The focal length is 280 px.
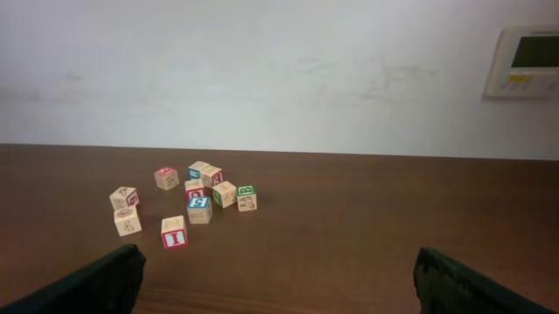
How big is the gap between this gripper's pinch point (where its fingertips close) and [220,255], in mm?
315

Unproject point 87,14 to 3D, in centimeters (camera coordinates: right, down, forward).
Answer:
(-38.8, -29.1, 57.5)

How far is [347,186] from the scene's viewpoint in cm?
53.3

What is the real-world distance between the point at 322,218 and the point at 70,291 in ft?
1.347

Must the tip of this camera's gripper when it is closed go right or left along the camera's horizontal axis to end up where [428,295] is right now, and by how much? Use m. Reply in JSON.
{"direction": "right", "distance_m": 0.047}

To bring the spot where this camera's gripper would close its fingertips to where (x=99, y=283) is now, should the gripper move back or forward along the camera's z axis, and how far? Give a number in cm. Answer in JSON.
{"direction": "back", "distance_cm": 2.2}

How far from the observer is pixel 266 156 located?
2.124 ft

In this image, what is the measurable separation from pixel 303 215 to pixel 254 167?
18.8 centimetres

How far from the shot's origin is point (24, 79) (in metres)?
0.658

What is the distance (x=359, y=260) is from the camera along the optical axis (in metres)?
0.372

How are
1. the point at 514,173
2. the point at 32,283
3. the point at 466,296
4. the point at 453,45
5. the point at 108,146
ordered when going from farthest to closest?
the point at 108,146 > the point at 514,173 > the point at 453,45 > the point at 32,283 > the point at 466,296

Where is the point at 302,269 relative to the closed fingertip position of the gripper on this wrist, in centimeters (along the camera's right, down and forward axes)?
(3.3, 11.0, 26.6)

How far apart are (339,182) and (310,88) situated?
0.204 meters

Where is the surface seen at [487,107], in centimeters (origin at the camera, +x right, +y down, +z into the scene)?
(42.8, -9.8, 56.9)

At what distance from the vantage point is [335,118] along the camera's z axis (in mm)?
616

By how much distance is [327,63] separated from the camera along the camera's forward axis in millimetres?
565

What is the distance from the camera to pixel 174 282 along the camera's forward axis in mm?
346

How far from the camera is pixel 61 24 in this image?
1.937ft

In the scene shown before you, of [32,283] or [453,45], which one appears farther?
[453,45]

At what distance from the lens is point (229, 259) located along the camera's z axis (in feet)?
1.238

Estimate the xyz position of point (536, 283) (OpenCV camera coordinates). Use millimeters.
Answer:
(309, 152, 335)

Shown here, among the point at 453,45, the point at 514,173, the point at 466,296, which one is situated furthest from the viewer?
the point at 514,173

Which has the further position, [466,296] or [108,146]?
[108,146]

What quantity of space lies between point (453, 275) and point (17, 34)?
2.845ft

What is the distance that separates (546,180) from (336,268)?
1.598 ft

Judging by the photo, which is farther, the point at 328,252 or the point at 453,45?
the point at 453,45

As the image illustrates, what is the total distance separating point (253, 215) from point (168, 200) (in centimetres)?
16.2
